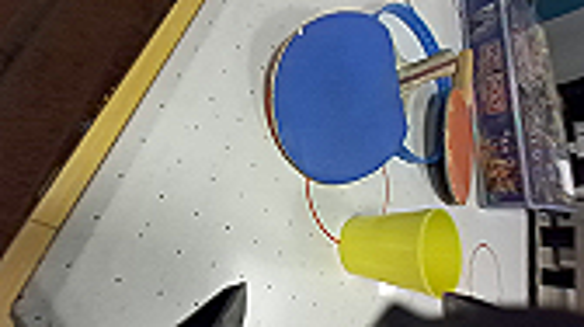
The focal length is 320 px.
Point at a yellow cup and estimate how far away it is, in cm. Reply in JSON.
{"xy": [401, 252], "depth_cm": 24.5}
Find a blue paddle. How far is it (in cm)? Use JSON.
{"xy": [338, 95], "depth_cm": 29.0}
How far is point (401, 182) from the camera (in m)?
0.378
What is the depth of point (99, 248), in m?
0.176
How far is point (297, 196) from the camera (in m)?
0.273
